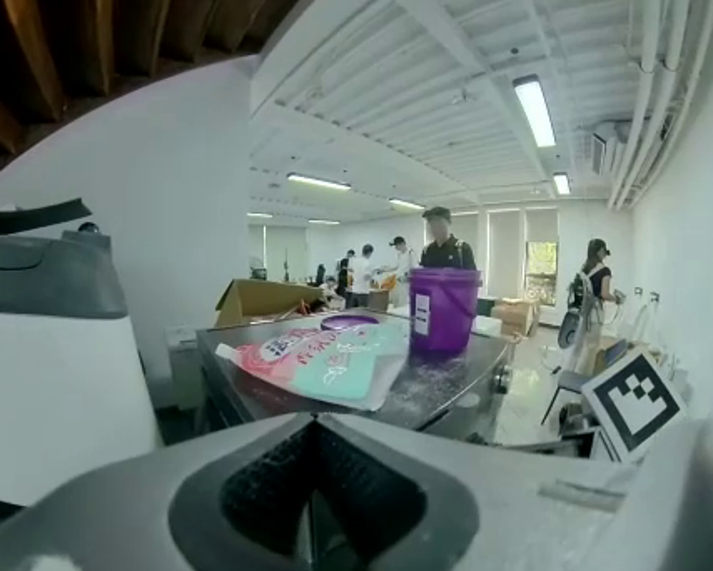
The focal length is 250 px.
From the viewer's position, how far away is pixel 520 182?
395.6 cm

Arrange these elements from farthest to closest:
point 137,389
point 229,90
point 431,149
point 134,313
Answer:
point 431,149 > point 229,90 > point 134,313 > point 137,389

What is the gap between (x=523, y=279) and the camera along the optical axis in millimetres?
4455

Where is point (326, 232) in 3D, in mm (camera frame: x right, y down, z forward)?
(-580, -1047, 4904)

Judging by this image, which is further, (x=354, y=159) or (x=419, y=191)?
(x=419, y=191)

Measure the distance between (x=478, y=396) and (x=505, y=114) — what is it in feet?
8.091

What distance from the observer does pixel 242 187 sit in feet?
4.585

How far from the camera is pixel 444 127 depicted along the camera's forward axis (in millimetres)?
2545

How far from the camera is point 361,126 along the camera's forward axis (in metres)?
2.572

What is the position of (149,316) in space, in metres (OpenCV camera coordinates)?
(-1.080, 0.165, 1.047)

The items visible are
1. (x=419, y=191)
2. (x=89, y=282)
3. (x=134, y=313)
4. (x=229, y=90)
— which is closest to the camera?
(x=89, y=282)

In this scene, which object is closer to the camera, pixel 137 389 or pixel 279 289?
pixel 137 389

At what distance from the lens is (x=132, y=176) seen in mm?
903

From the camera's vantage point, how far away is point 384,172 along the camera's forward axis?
3.901 meters

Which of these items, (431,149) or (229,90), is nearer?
(229,90)

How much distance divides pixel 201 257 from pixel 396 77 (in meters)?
2.043

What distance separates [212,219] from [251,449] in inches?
59.32

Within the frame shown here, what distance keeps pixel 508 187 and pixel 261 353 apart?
200.97 inches

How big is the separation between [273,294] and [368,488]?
1101 millimetres

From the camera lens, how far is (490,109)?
6.812ft

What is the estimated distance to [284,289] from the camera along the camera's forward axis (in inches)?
45.08

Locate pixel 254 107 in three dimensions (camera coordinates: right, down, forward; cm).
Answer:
(-79.2, -149.9, 172.5)

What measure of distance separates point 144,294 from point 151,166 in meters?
0.686
